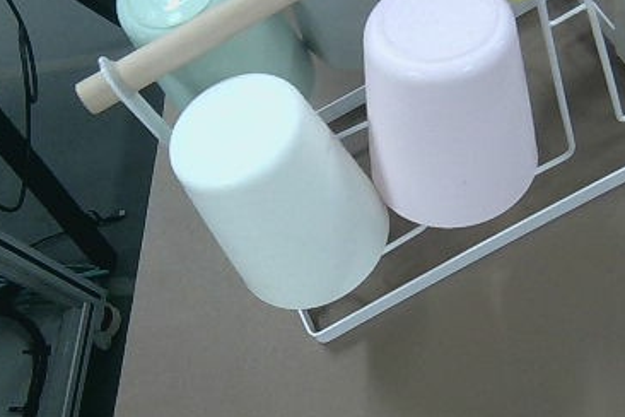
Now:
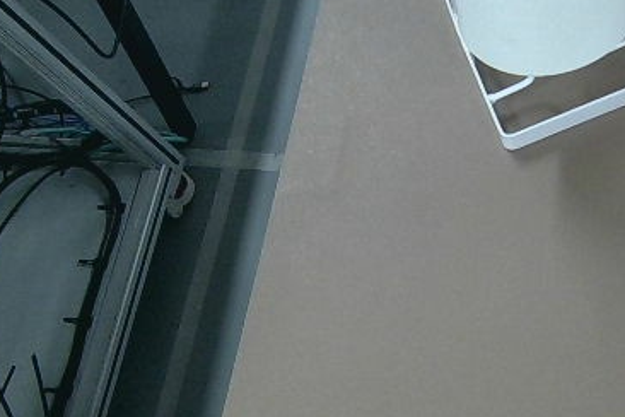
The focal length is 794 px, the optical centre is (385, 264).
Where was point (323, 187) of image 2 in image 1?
[159, 395]
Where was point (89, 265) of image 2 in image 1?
[19, 412]
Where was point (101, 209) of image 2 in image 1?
[26, 353]
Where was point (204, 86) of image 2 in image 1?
[121, 214]
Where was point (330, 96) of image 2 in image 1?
[160, 304]
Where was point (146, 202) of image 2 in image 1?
[70, 341]
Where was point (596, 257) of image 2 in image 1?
out of view
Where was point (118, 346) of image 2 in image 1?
out of view
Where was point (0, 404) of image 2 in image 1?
out of view
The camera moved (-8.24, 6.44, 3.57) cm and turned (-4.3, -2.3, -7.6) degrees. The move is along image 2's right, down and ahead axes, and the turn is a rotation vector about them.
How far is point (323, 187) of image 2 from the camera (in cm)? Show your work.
Same point in image 1: (159, 395)
Lens distortion: small
Corrected for the turn = (159, 395) rotated by (4.3, 2.3, 7.6) degrees = (184, 305)
Disparity in x = 184 - 323 = -139 px
Pixels from centre = 184 - 385 = -201 px
Depth = (focal length · move right - pixels from centre · move ahead) / disparity = (794 · (-8.24) - (-201) · 3.57) / (-139) = (-6542.56 - (-717.57)) / (-139) = -5824.99 / (-139) = 41.9 cm
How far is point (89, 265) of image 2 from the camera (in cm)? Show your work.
Same point in image 1: (19, 412)
Lens distortion: small
Corrected for the turn = (19, 412) rotated by (4.3, 2.3, 7.6) degrees = (48, 303)
Disparity in x = 48 - 89 = -41 px
Pixels from centre = 48 - 385 = -337 px
Depth = (focal length · move right - pixels from centre · move ahead) / disparity = (794 · (-8.24) - (-337) · 3.57) / (-41) = (-6542.56 - (-1203.09)) / (-41) = -5339.47 / (-41) = 130.2 cm
